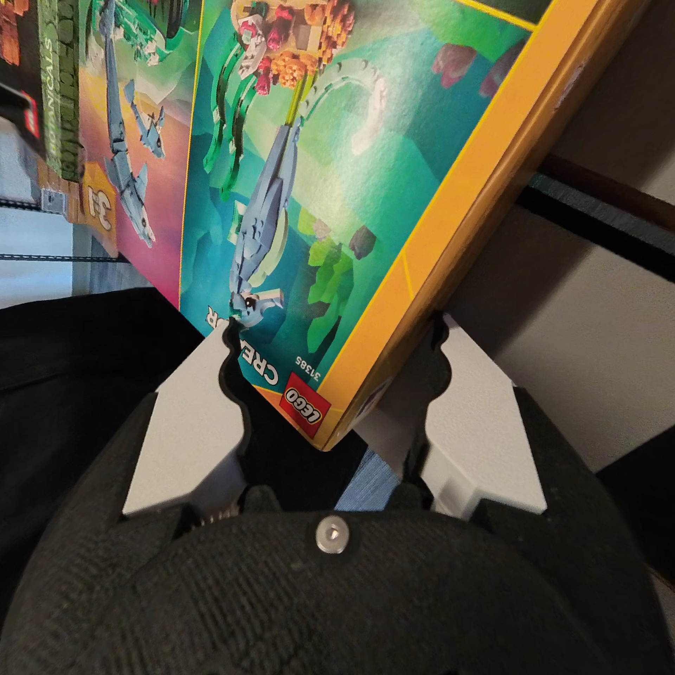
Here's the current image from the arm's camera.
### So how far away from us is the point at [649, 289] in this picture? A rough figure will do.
around 11 centimetres

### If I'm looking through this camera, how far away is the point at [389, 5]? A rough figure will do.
around 8 centimetres

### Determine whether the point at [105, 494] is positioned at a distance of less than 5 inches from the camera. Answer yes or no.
yes

